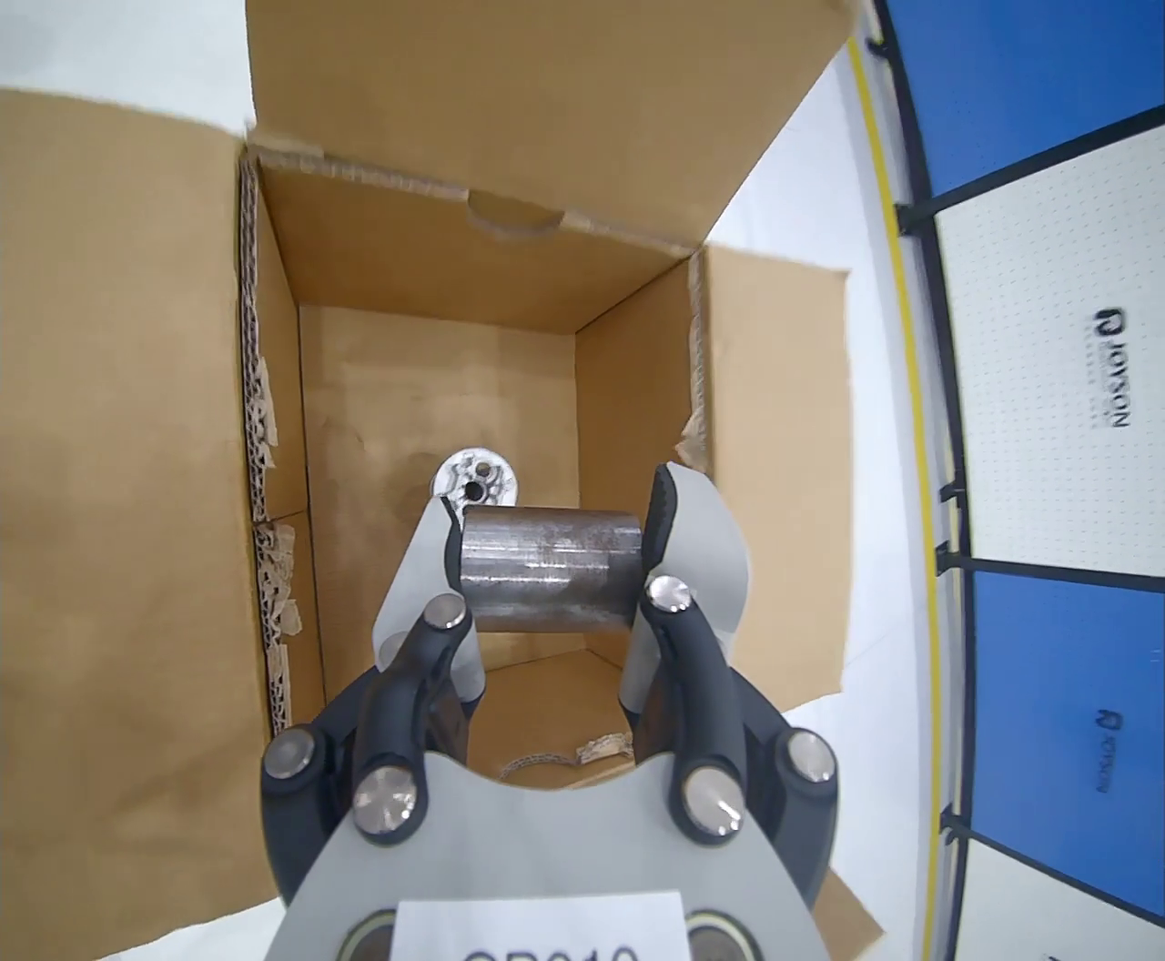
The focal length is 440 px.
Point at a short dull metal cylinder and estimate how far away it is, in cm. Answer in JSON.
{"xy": [545, 570], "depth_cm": 10.9}
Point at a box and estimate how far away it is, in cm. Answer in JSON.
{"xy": [409, 274], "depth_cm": 26.7}
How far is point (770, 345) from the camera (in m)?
0.27
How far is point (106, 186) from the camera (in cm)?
13.5
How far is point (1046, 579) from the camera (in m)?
1.61
